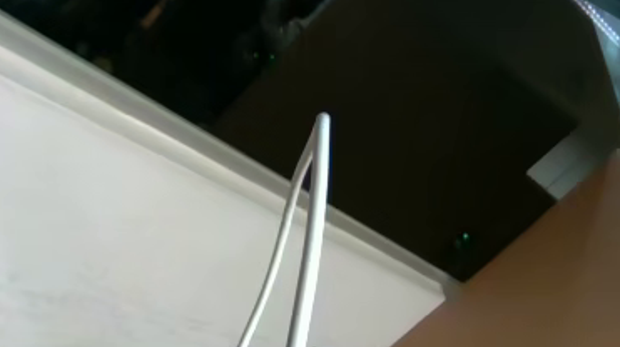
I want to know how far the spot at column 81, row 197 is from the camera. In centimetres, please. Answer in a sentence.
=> The camera is separated from the spot at column 81, row 197 by 50.0 centimetres.
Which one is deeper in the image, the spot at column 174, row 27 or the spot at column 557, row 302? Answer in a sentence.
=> Checking the spot at column 557, row 302 against the spot at column 174, row 27, the farther from the camera turns out to be the spot at column 557, row 302.
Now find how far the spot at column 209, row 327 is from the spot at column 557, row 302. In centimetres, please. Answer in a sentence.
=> The Euclidean distance from the spot at column 557, row 302 to the spot at column 209, row 327 measures 60.1 centimetres.
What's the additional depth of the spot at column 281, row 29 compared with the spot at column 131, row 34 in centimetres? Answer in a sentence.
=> The front-to-back separation from the spot at column 131, row 34 back to the spot at column 281, row 29 is 7.5 centimetres.
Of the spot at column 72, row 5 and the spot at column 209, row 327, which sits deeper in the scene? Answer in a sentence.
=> For the spot at column 72, row 5 versus the spot at column 209, row 327, the deeper object is the spot at column 209, row 327.
